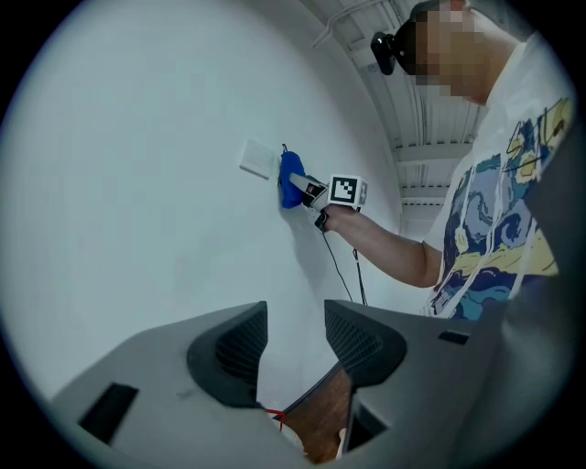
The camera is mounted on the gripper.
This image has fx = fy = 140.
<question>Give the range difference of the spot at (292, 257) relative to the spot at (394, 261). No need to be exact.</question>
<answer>17cm.</answer>
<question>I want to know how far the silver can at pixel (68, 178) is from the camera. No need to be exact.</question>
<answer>Not in view.</answer>
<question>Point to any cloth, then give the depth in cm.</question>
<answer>(289, 195), 37cm</answer>
